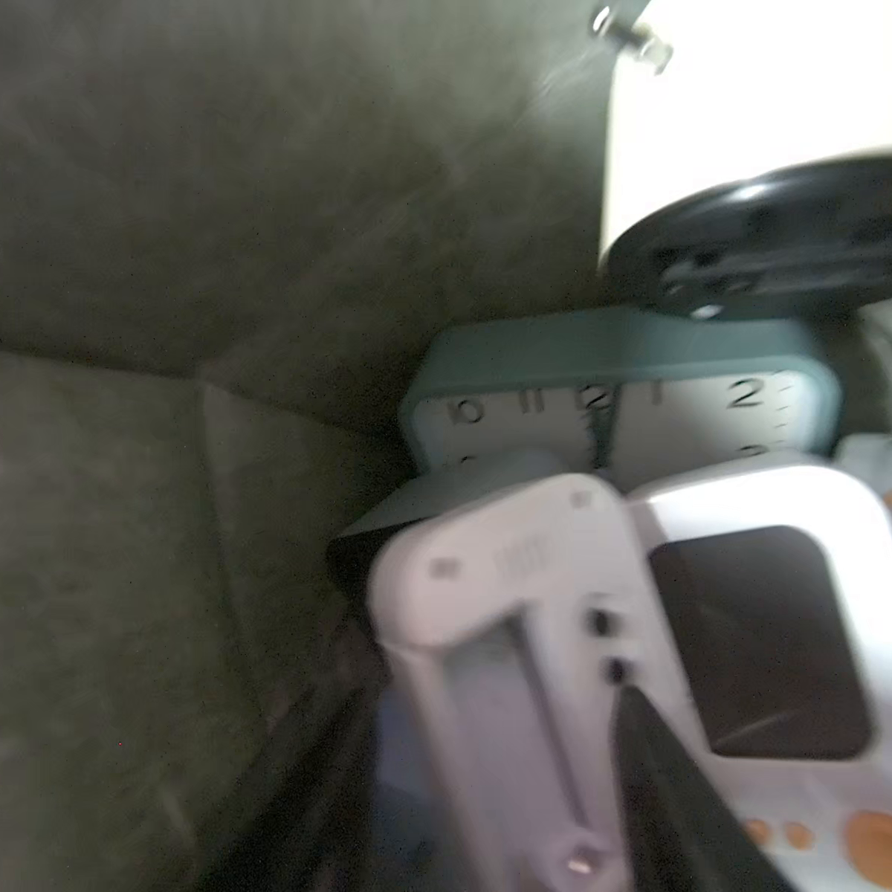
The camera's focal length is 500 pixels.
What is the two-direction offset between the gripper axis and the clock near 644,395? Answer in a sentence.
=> The sideways and vertical offset from the gripper's axis to the clock near 644,395 is 1.9 in to the right and 1.0 in up.
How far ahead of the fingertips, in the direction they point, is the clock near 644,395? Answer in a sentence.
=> The axial distance from the jaws to the clock near 644,395 is 3.7 in.
